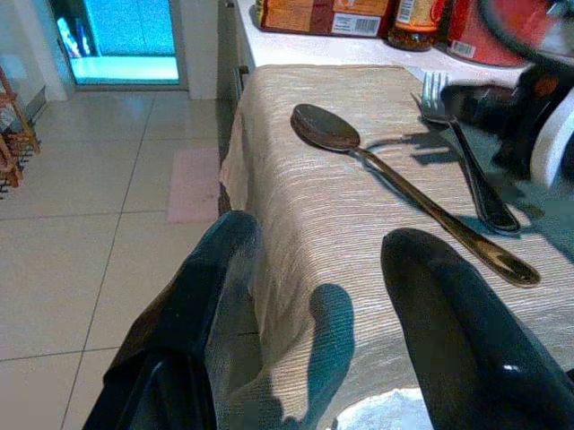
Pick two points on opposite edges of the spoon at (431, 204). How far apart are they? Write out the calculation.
True size ≈ 19.9 cm
Edge pixels: (293, 109), (540, 280)
Apparent size = √((540 - 293)² + (280 - 109)²) = 300 px
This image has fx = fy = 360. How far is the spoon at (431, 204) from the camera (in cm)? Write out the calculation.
Depth = focal length × true size / apparent size = 360 × 19.9 / 300 = 23.9 cm
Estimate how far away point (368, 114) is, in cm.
30.9
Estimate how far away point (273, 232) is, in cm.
22.3
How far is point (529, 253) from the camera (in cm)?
19.2
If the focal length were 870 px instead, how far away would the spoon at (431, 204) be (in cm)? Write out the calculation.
Depth = focal length × true size / apparent size = 870 × 19.9 / 300 = 57.7 cm
